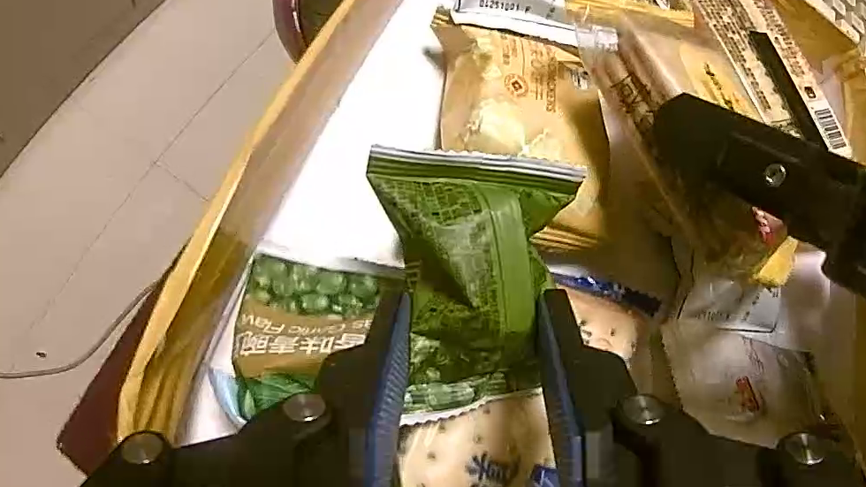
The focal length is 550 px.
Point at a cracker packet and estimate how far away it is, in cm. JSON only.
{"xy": [518, 95], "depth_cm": 16.0}
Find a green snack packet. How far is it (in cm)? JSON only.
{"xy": [464, 215], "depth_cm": 12.3}
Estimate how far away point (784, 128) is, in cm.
18.2
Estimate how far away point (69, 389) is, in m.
0.652
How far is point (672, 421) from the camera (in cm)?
7.3
